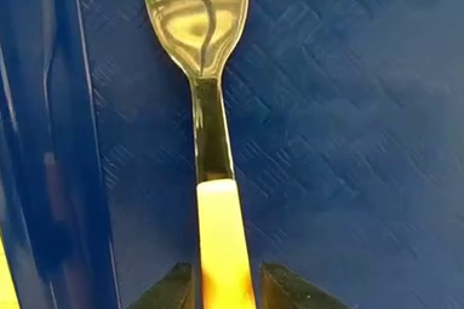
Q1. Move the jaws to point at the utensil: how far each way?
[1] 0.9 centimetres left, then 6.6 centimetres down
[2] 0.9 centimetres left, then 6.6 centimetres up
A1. 2

